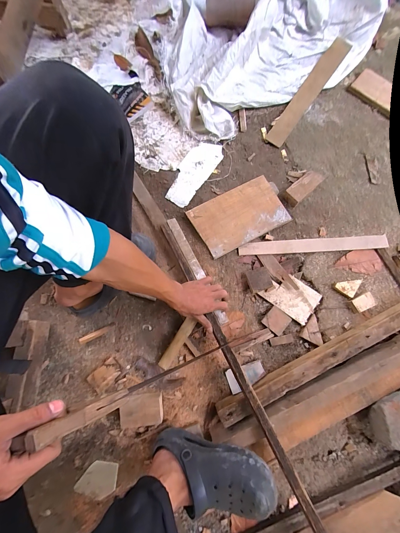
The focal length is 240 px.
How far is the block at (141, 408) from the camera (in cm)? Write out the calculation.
Edge pixels: (119, 410), (163, 410)
Physical size ≈ 10.7 cm
Size in the image = 163 − 119 = 44 px
Distance from the camera = focal length × physical size ÷ size in the image = 240 × 10.7 ÷ 44 = 58.4 cm
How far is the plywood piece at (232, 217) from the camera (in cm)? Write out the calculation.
Edge pixels: (199, 235), (277, 195)
Physical size ≈ 26.5 cm
Size in the image = √((277 − 199)² + (235 − 195)²) = 88 px
Distance from the camera = focal length × physical size ÷ size in the image = 240 × 26.5 ÷ 88 = 72.3 cm
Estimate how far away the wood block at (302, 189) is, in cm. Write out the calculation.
Edge pixels: (286, 201), (319, 173)
Physical size ≈ 13.2 cm
Size in the image = √((319 − 286)² + (201 − 173)²) = 43 px
Distance from the camera = focal length × physical size ÷ size in the image = 240 × 13.2 ÷ 43 = 73.7 cm
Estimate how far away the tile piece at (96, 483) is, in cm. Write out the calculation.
Edge pixels: (74, 486), (116, 486)
Physical size ≈ 10.0 cm
Size in the image = 116 − 74 = 42 px
Distance from the camera = focal length × physical size ÷ size in the image = 240 × 10.0 ÷ 42 = 57.1 cm
